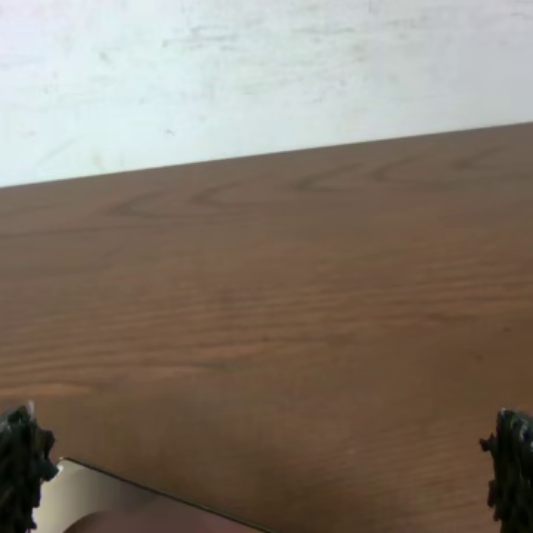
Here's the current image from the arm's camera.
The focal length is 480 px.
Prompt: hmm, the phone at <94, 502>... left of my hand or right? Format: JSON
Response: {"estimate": "left"}

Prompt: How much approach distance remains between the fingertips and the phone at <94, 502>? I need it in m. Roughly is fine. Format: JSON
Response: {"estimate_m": 0.09}

